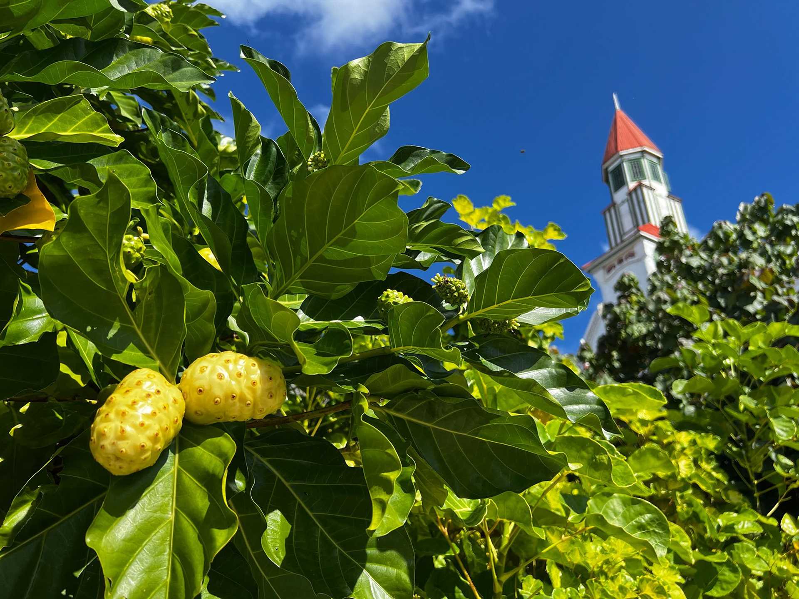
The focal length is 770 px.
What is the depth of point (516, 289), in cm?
70.9
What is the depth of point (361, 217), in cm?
62.8
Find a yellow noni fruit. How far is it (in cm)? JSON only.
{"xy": [137, 422], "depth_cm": 54.8}
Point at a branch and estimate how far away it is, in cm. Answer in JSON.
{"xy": [299, 415], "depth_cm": 71.7}
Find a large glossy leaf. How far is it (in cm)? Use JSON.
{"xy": [106, 285], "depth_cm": 59.7}
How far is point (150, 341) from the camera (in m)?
0.62
